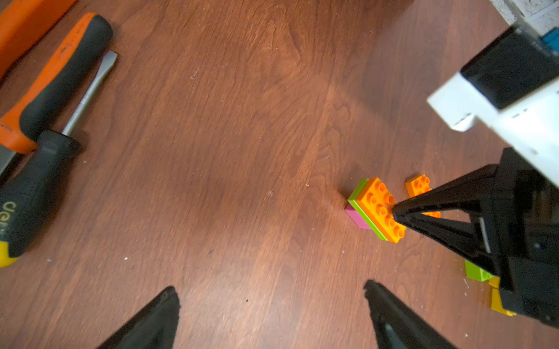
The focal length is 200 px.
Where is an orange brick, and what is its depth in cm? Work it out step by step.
Location: (375, 200)
Opposite edges: (364, 186), (404, 234)
Span in the image = √((404 - 364)² + (234 - 186)²) = 62 px
Actual span ≈ 6.7 cm
Distance from the camera = focal length × actual span / span in the image = 200 × 6.7 / 62 = 21.6 cm
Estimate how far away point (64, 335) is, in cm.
14.3
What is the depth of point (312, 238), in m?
0.218
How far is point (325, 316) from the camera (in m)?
0.217
